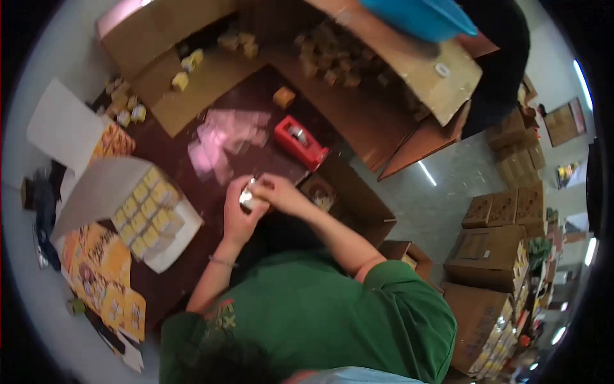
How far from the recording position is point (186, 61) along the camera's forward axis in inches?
18.95

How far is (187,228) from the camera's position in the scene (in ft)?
1.435

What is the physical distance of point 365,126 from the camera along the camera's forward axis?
1.894 ft

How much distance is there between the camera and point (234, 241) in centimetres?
35.9

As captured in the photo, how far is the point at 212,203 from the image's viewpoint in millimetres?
483

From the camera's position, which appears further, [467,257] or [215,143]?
[467,257]

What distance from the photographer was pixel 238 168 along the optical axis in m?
0.515

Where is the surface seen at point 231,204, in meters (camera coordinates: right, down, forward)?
(-0.139, 0.034, 0.365)

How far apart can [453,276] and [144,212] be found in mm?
1688

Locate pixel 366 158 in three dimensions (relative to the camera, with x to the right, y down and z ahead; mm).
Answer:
(194, -88, 572)

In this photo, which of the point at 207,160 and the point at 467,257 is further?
the point at 467,257

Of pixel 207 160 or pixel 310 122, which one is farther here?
pixel 310 122

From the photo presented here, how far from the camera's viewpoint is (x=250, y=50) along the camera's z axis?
551mm

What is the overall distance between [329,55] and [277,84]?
9.10 inches

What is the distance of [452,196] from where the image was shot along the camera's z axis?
148.4cm

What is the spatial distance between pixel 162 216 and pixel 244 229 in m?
0.219

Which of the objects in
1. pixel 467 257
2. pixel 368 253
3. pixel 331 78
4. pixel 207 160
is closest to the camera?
pixel 368 253

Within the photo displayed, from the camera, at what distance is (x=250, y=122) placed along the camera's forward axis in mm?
538

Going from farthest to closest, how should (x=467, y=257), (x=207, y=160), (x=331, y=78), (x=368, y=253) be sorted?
(x=467, y=257), (x=331, y=78), (x=207, y=160), (x=368, y=253)

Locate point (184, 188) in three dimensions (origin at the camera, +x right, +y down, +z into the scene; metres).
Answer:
(-0.320, 0.001, 0.465)

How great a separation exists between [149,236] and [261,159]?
1.196 feet

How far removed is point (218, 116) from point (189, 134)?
4.12 inches

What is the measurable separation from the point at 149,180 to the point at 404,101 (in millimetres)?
856
